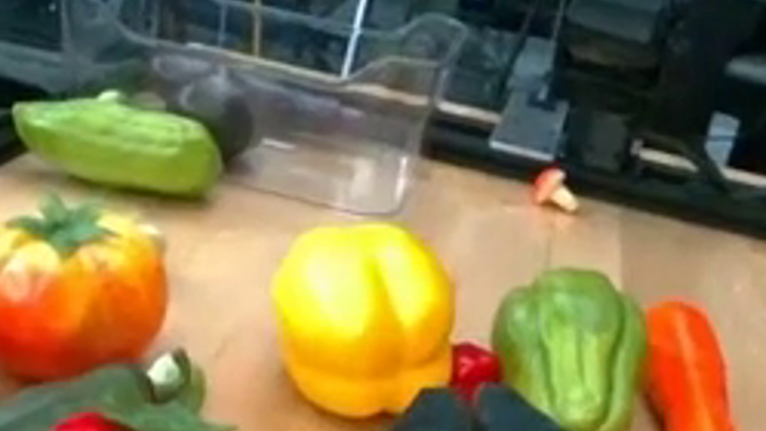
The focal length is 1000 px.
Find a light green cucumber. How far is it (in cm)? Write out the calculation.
Location: (118, 146)
Edges: (13, 119), (224, 161)
Span in the image = √((224 - 13)² + (161 - 119)²) = 215 px
Actual span ≈ 12.8 cm
Depth = focal length · actual span / span in the image = 1000 · 12.8 / 215 = 59.5 cm
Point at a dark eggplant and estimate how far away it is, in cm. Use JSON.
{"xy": [201, 93], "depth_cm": 63.1}
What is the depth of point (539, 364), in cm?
43.0
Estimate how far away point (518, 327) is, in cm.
45.3
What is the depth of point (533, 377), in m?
0.427
